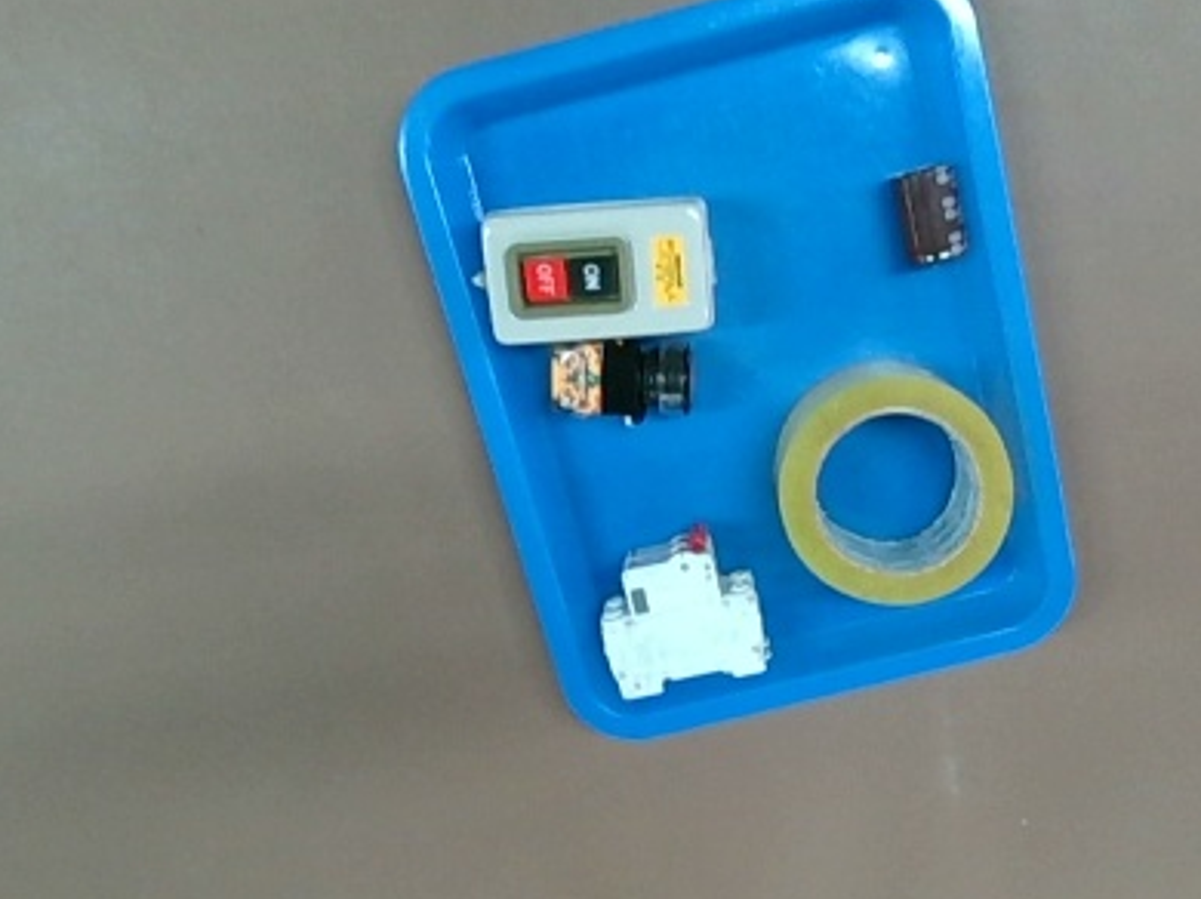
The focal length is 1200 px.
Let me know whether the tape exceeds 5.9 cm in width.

Yes.

